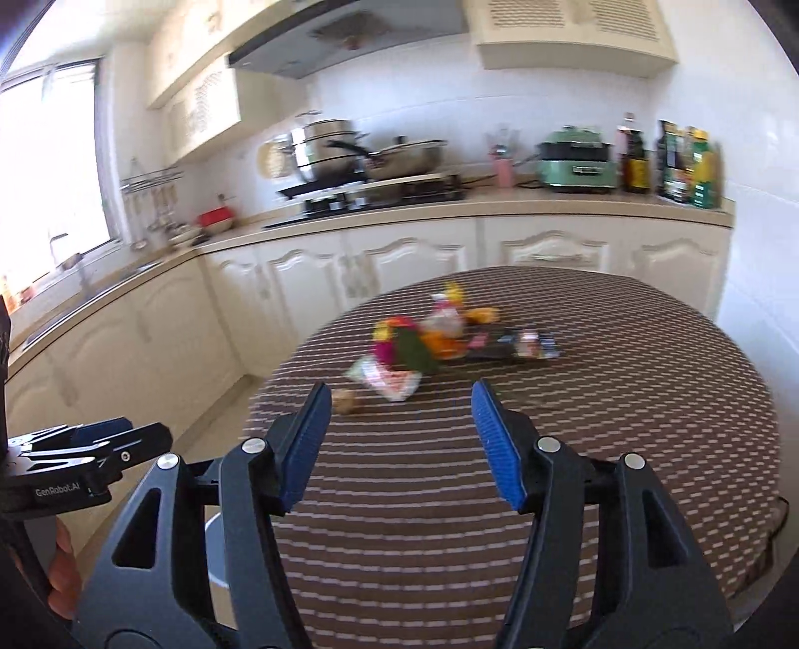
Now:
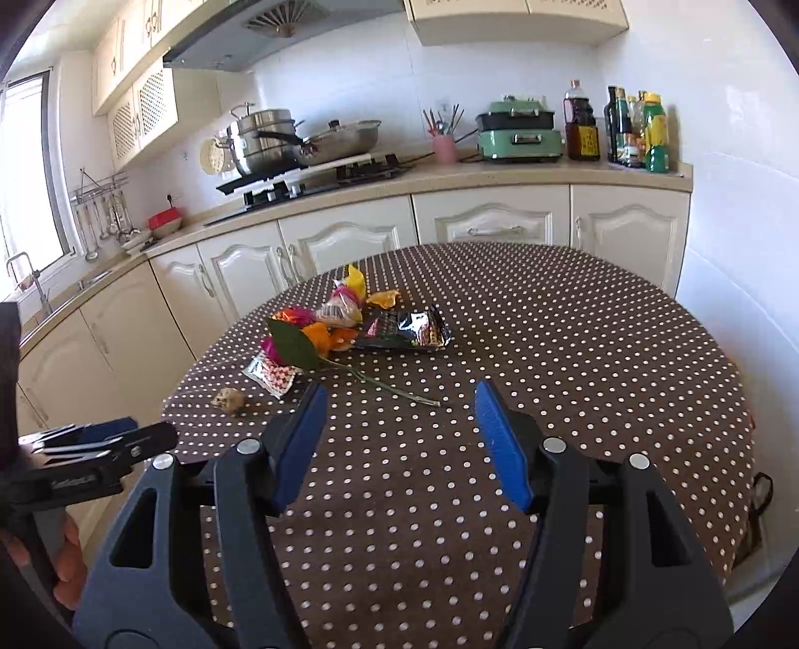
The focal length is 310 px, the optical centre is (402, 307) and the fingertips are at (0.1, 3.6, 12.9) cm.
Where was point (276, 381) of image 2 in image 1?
[394, 384]
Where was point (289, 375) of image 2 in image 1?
[410, 378]
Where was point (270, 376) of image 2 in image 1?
[386, 379]
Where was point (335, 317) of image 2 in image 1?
[443, 328]
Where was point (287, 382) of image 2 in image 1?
[408, 385]
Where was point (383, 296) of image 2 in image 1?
[477, 312]
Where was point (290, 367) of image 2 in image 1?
[409, 372]
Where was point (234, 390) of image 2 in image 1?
[348, 391]
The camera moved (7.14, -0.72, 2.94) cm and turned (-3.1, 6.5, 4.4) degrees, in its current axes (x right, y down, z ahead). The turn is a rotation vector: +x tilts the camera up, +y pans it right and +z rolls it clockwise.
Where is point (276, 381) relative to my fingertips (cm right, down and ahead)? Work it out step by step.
Same point in image 1: (394, 384)
Lens distortion: too large to triangulate
Depth ≈ 24.4 cm
Right of the camera ≈ -10.8 cm
Down from the camera ≈ 6.3 cm
Offset = (right, down, depth) - fingertips = (-10.8, 6.3, 24.4) - (0.1, 3.6, 12.9) = (-10.9, 2.7, 11.5) cm
Would closing now pinch that exact spot? no
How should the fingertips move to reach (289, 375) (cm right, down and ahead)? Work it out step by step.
Same point in image 1: (410, 378)
Lens distortion: too large to triangulate
Depth ≈ 24.6 cm
Right of the camera ≈ -9.6 cm
Down from the camera ≈ 5.7 cm
Offset = (right, down, depth) - fingertips = (-9.6, 5.7, 24.6) - (0.1, 3.6, 12.9) = (-9.7, 2.1, 11.7) cm
Would closing now pinch that exact spot? no
